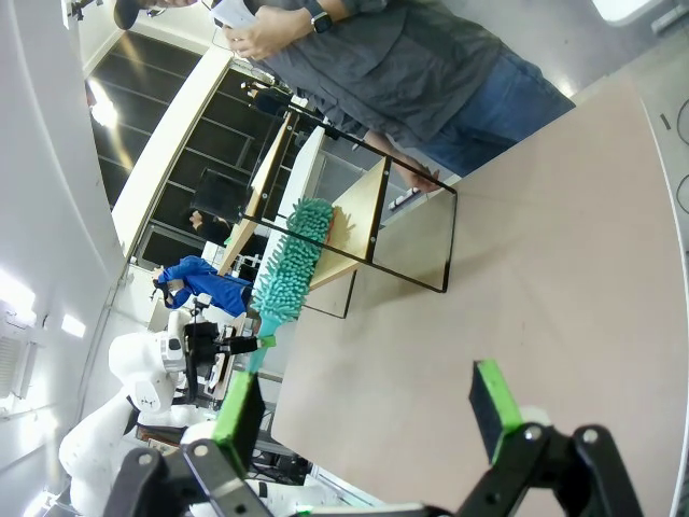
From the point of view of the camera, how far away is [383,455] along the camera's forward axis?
0.625 metres

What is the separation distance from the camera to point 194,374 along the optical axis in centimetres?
70.2

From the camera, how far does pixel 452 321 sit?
23.54 inches

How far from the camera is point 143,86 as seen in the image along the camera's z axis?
4738mm

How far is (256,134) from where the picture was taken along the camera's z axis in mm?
5223

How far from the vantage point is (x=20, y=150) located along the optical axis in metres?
1.609

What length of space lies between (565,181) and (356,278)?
2.046 feet

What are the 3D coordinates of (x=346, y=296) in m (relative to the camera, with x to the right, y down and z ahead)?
(0.003, 0.082, 1.032)

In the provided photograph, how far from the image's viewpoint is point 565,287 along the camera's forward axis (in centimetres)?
41.7

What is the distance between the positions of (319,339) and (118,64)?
19.365ft

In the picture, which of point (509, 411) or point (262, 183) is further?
point (262, 183)

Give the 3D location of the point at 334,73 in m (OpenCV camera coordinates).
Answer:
(-0.022, -0.388, 0.715)

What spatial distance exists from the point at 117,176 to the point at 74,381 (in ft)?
9.236

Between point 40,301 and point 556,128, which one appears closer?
point 556,128

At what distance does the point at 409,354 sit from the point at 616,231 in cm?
41.4

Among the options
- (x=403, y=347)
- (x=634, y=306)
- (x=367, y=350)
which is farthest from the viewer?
(x=367, y=350)

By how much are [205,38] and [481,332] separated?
19.997ft

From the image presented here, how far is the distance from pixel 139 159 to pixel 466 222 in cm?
514.6

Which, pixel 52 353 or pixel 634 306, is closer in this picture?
pixel 634 306

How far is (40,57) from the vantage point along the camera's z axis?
135.3 cm

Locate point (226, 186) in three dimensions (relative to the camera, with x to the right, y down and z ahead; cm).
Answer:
(-23.0, -15.4, 71.9)

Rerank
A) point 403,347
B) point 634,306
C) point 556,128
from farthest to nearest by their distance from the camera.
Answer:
point 403,347 → point 556,128 → point 634,306

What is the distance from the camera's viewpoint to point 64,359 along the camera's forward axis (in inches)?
137.67
